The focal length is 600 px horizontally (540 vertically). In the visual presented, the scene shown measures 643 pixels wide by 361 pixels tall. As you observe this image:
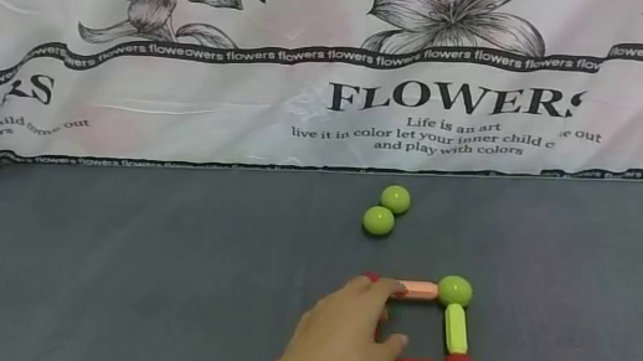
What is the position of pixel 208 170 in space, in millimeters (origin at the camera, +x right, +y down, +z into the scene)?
(-143, -16, 776)

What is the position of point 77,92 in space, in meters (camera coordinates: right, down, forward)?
(-0.279, -0.111, 0.689)

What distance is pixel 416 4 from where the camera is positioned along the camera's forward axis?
0.571 meters

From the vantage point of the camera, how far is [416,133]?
722 mm

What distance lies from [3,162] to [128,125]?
0.192 metres

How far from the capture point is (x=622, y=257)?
0.682 metres

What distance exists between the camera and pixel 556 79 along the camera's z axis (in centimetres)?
63.8

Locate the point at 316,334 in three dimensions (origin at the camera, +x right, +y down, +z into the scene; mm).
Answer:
(-4, 130, 496)

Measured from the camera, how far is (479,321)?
640mm

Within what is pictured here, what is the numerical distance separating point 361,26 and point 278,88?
0.128m

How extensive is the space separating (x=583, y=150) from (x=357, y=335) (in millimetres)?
399

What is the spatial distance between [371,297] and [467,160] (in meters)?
0.289

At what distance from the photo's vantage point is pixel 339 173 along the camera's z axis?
77.0 centimetres

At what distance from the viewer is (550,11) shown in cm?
57.4

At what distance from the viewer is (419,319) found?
2.036ft

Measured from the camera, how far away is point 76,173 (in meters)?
0.782
